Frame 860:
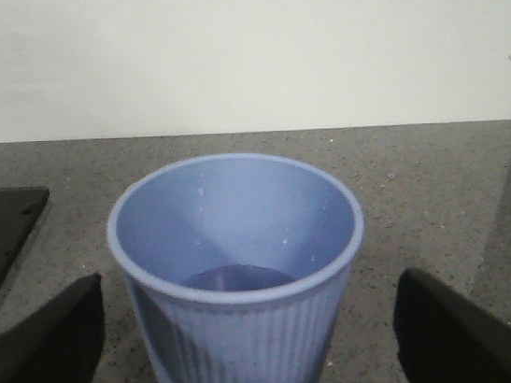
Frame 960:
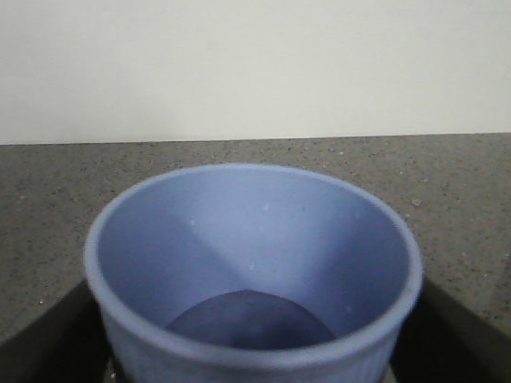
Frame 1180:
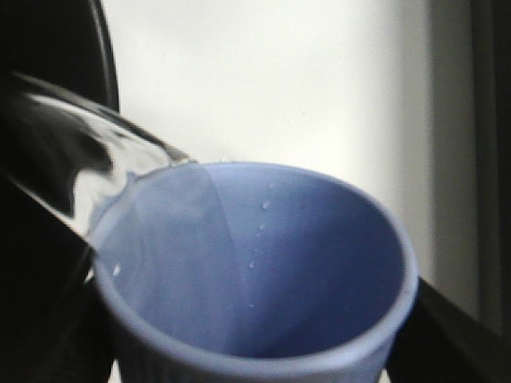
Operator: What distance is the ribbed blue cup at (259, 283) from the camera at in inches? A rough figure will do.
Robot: 6
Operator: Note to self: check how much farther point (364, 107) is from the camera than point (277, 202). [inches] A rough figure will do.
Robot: 7
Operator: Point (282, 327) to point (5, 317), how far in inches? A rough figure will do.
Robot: 3
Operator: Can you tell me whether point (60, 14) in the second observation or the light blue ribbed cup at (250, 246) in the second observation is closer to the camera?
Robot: light blue ribbed cup at (250, 246) in the second observation
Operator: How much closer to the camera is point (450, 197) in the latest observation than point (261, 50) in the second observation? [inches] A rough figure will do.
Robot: 2
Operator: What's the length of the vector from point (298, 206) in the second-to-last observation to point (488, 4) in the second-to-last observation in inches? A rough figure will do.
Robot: 14
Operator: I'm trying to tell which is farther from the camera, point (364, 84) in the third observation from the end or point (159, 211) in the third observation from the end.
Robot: point (364, 84) in the third observation from the end
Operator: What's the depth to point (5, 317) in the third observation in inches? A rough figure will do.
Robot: 6
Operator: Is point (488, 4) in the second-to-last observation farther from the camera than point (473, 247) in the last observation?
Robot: Yes
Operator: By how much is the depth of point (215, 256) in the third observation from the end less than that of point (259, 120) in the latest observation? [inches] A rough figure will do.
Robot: 6
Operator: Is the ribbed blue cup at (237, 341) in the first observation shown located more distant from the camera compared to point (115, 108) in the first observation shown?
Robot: No
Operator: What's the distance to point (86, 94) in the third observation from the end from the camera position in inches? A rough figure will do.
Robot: 17
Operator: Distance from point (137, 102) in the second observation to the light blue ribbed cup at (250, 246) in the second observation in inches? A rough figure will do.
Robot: 11
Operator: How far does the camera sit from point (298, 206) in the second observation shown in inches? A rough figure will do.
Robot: 5
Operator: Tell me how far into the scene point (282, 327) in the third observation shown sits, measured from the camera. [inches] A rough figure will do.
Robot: 6
